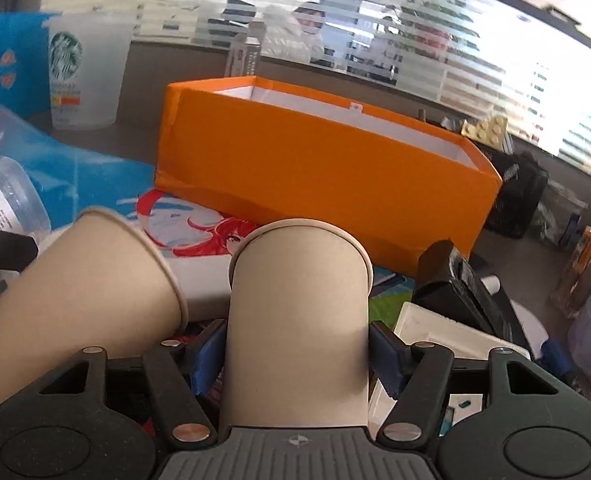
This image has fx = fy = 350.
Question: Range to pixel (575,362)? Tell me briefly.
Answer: 0.226m or so.

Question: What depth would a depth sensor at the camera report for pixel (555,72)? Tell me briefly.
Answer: 0.405m, roughly.

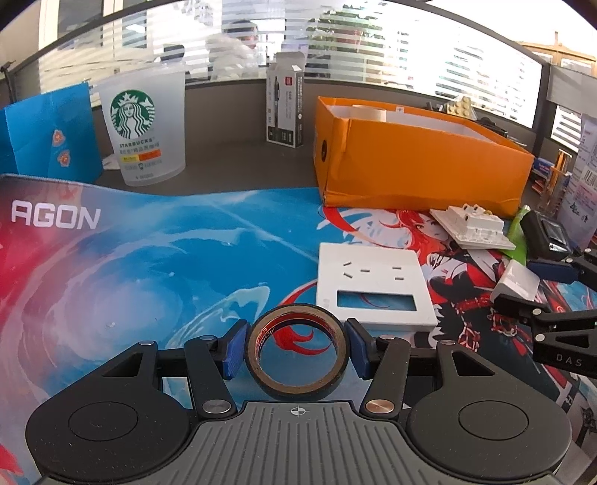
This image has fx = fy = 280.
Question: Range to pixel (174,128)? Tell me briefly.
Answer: 0.351m or so.

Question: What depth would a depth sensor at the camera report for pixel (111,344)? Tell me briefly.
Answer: 0.156m, roughly.

